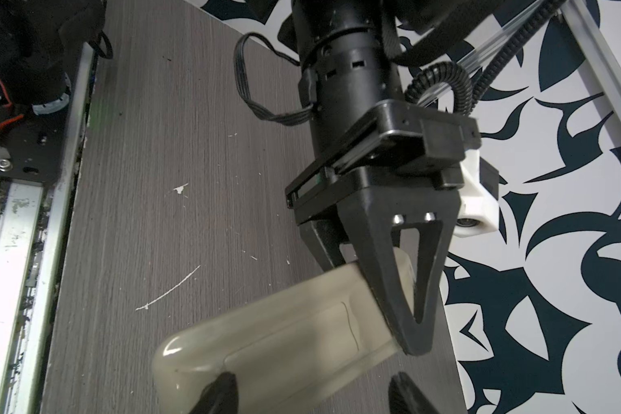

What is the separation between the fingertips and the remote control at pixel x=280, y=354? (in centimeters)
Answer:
1.8 cm.
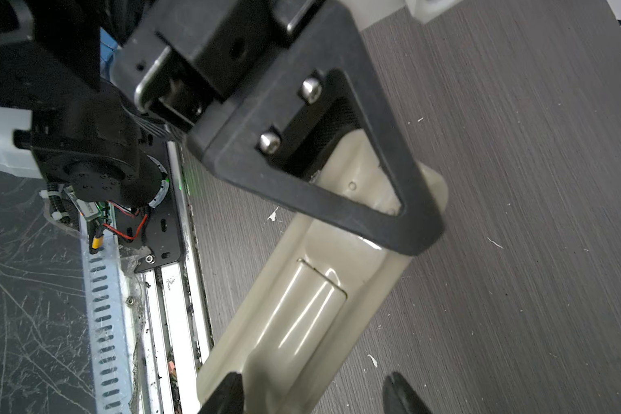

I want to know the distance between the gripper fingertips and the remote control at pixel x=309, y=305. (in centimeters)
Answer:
2.6 cm.
